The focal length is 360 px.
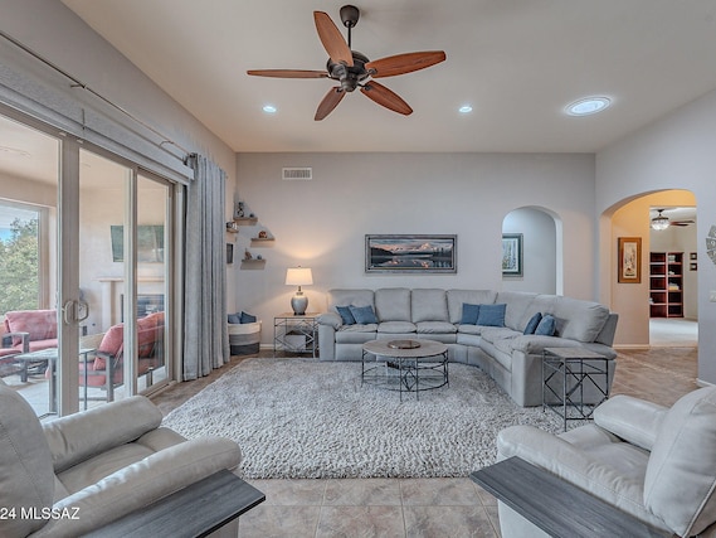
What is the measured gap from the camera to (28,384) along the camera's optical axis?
2.42 metres

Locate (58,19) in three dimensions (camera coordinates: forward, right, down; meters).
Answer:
(2.47, -2.00, -1.67)

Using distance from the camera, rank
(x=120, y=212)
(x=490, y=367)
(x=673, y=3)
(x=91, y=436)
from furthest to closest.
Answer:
(x=490, y=367) > (x=120, y=212) > (x=673, y=3) > (x=91, y=436)

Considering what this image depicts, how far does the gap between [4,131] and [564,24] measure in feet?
12.4

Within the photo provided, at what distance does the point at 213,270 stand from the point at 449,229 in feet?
11.4

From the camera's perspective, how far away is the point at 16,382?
2.36 m

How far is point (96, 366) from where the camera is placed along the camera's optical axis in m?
2.98

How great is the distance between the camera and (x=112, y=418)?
62.9 inches

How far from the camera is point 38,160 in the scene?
2471 mm

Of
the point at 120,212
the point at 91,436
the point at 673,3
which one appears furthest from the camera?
the point at 120,212

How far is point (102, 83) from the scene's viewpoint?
2.83 metres

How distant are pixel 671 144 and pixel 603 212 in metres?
1.37

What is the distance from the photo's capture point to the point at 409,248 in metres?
5.56

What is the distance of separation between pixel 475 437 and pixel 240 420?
1.83 meters

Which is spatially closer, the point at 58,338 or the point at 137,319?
the point at 58,338

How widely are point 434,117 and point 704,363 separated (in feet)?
13.1

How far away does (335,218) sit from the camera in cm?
559

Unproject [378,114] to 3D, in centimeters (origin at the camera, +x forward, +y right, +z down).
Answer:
(409, 24, -179)

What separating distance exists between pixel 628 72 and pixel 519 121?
122 cm

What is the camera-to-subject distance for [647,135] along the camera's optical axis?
4347 millimetres

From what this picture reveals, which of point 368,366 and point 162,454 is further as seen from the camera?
point 368,366

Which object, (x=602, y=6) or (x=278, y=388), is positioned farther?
(x=278, y=388)

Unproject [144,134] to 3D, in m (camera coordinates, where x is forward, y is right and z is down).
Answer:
(3.31, -1.93, -1.22)
